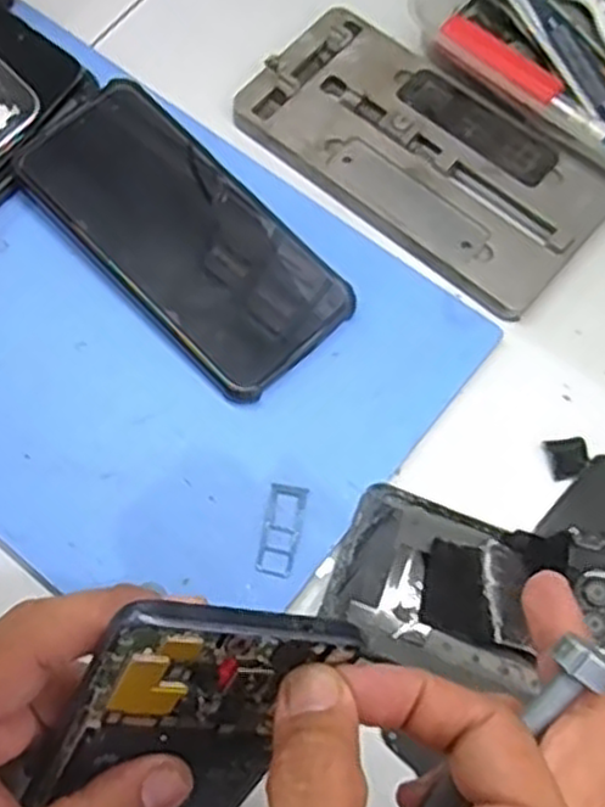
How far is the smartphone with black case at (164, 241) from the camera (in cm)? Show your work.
Endpoints: (67, 115), (302, 360)
Real span: about 16.0 cm
Span in the image = sqrt((302 - 67)^2 + (360 - 115)^2) = 339 px
Focal length: about 840 px
Depth = focal length * real span / span in the image = 840 * 16.0 / 339 = 39.6 cm
